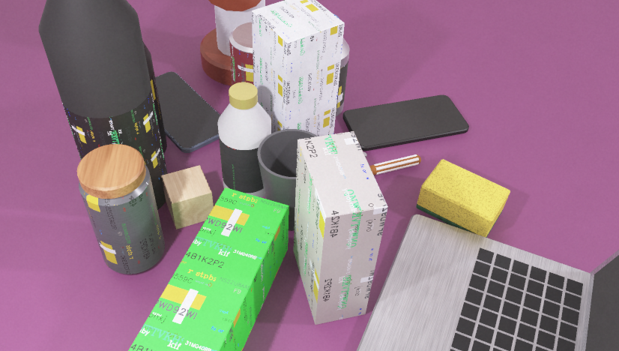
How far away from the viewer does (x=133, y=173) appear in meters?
0.553

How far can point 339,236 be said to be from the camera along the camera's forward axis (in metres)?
0.506

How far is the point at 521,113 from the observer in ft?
2.785

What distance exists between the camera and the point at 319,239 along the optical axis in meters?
0.519

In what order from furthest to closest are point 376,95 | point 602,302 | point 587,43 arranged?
point 587,43
point 376,95
point 602,302

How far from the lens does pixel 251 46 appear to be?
2.372ft

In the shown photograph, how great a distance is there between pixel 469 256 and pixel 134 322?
0.359 m

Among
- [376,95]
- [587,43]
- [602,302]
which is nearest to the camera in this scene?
[602,302]

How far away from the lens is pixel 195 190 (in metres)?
0.663

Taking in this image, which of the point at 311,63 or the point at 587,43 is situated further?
the point at 587,43

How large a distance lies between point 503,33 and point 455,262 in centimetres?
49.7

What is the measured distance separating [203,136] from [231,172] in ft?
0.382

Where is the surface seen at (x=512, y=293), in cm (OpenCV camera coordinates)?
(21.2, 12.3, 62.7)

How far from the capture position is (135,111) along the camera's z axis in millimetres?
590

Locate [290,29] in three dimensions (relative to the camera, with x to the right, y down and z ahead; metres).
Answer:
(-0.019, -0.148, 0.610)

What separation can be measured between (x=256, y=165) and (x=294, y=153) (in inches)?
1.78

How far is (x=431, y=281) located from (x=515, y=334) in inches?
3.79

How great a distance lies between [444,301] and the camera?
618 mm

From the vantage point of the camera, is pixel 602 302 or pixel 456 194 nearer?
pixel 602 302

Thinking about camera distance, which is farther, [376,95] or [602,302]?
[376,95]

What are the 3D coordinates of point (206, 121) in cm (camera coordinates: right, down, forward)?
(-13.7, -7.2, 79.8)

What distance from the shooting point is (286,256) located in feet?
2.173

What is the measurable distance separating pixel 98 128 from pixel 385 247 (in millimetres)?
331
